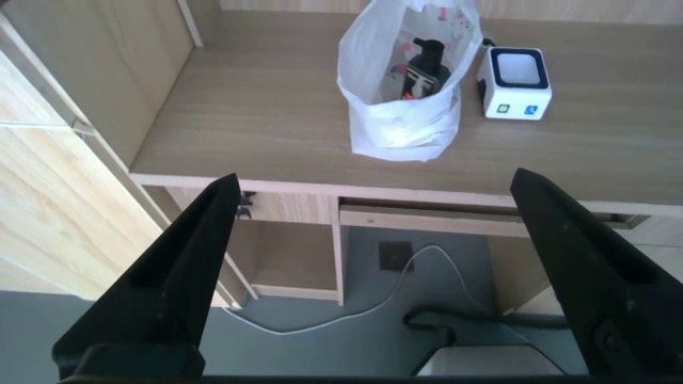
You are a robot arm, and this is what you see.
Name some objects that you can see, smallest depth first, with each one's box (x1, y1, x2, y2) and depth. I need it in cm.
black bottle: [401, 38, 450, 99]; 50.0 cm
white cube device: [477, 47, 552, 121]; 54.5 cm
white plastic bag: [337, 0, 482, 161]; 57.4 cm

